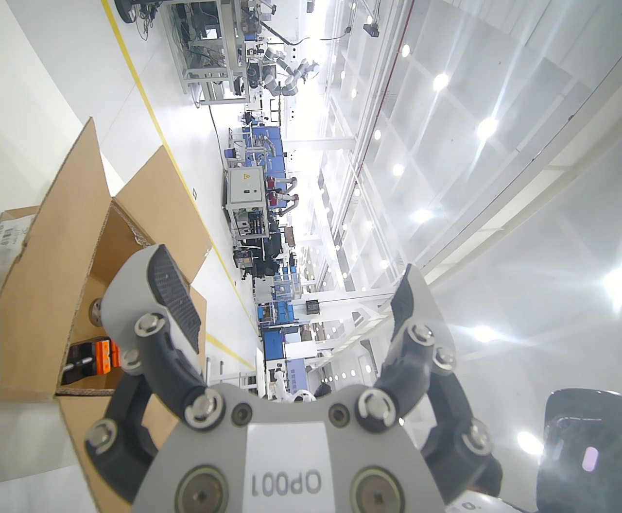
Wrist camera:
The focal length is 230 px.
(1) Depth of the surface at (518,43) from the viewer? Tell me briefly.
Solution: Around 2.4 m.
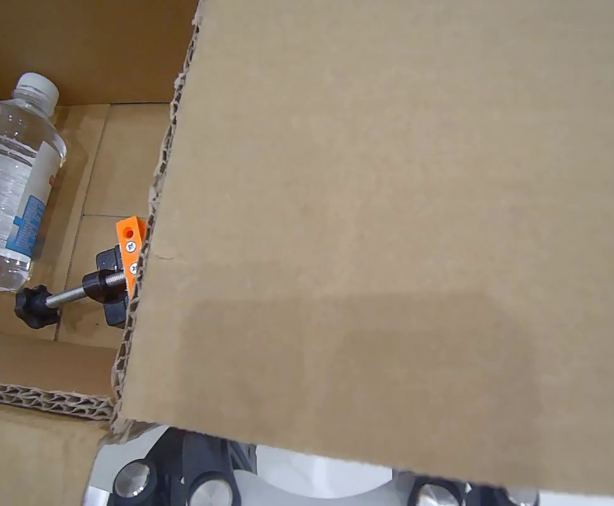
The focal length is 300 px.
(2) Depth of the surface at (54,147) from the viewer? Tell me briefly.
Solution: Around 0.3 m.
